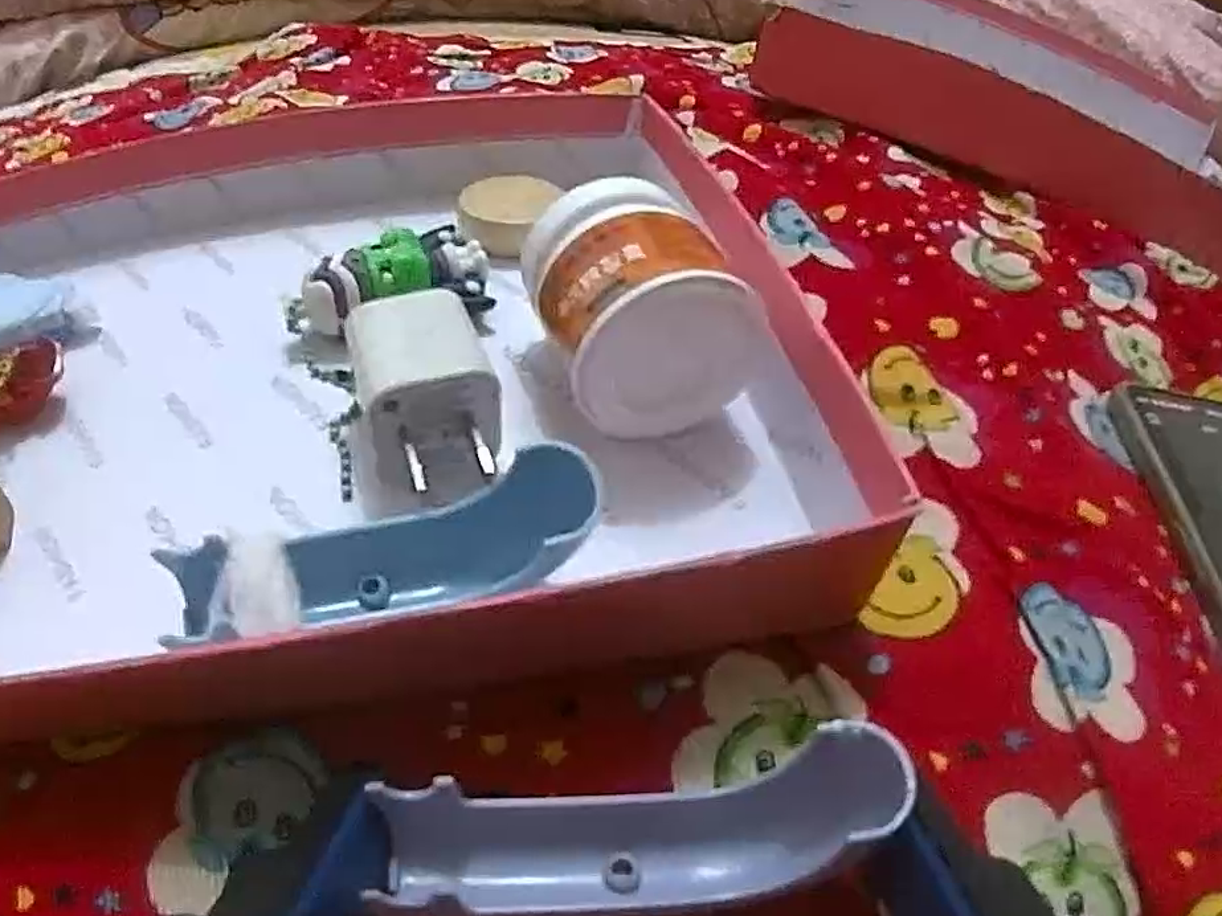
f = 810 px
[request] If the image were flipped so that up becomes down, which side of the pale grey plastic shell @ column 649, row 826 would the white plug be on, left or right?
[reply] left
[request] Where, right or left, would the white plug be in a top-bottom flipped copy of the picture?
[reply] left
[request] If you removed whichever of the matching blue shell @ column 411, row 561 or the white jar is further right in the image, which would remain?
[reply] the matching blue shell
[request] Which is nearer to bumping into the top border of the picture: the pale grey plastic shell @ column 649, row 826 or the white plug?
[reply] the white plug
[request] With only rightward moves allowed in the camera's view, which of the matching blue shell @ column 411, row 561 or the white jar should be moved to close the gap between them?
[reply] the matching blue shell
